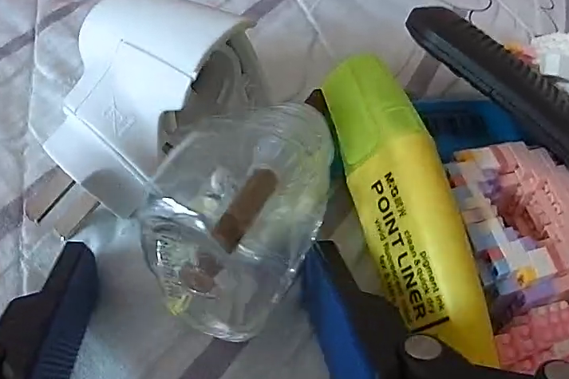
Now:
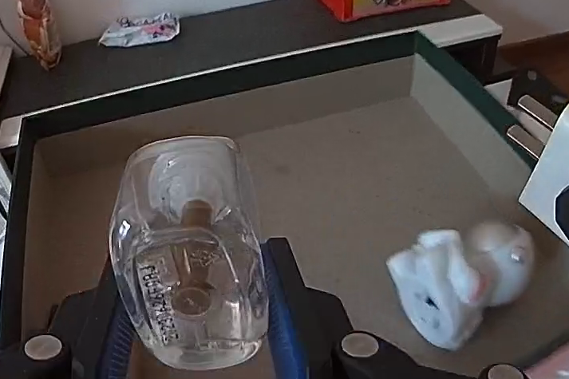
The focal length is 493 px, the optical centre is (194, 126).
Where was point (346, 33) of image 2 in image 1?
out of view
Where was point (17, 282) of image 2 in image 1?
out of view
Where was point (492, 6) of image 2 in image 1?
out of view
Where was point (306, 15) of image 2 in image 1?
out of view
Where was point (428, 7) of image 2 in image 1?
out of view
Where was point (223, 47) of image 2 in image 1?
out of view
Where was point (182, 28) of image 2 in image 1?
out of view
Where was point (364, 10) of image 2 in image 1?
out of view
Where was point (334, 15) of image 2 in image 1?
out of view
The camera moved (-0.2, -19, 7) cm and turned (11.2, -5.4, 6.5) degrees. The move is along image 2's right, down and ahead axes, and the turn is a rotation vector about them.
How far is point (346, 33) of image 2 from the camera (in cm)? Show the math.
In image 1: out of view, so can't triangulate
Depth by eye ≈ 107.5 cm
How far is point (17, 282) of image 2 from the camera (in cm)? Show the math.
In image 1: out of view, so can't triangulate
Depth by eye ≈ 21.4 cm
